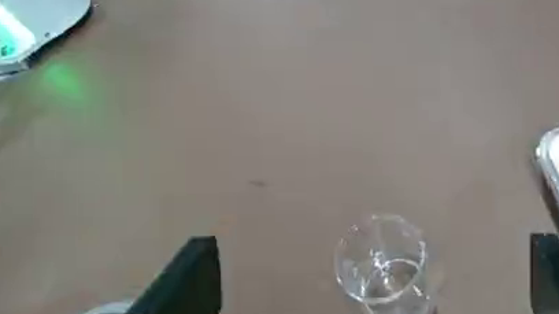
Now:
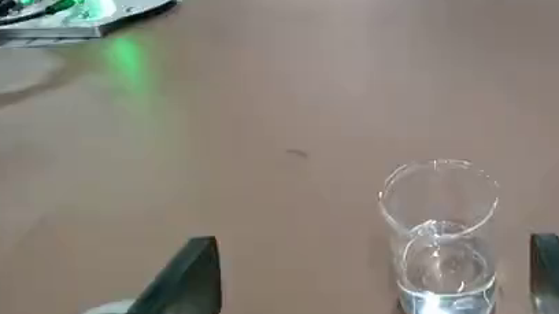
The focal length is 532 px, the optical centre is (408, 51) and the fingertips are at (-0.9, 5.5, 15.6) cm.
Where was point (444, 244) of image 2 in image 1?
[393, 264]
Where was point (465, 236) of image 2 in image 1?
[407, 259]
